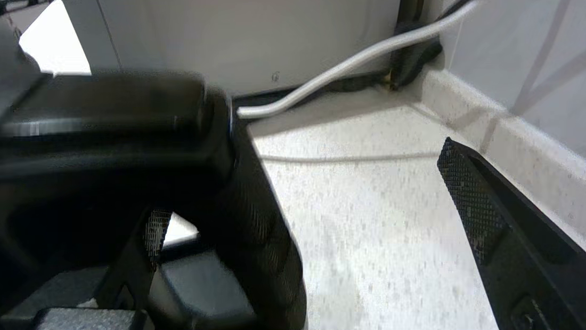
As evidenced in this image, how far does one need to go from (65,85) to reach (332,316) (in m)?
0.211

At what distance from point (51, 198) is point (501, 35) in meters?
0.370

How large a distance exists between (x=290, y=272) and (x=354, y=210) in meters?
0.205

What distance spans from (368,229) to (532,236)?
209 millimetres

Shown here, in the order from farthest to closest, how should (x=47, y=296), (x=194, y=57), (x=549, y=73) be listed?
(x=194, y=57), (x=549, y=73), (x=47, y=296)

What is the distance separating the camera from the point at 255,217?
86mm

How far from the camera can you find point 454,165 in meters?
0.114

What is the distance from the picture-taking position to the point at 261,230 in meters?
0.089

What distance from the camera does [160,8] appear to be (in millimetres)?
309

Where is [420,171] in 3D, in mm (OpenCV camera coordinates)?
(125, 7, 338)

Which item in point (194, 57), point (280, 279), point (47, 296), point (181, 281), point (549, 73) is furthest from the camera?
point (194, 57)

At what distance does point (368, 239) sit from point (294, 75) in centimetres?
21.2

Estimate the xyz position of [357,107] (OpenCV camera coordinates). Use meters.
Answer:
(0.079, -0.070, 0.420)

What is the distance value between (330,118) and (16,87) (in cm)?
34.9

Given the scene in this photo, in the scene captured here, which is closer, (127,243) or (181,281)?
(127,243)

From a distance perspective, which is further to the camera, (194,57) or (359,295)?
(194,57)

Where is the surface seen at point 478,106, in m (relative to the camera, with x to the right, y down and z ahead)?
(0.187, -0.059, 0.348)

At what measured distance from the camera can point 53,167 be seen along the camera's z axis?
6.5 cm

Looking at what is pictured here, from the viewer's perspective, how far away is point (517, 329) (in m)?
0.078

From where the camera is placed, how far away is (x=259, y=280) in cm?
9.9

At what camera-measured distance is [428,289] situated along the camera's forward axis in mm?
242

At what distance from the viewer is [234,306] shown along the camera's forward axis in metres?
0.219

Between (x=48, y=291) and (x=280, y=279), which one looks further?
(x=280, y=279)
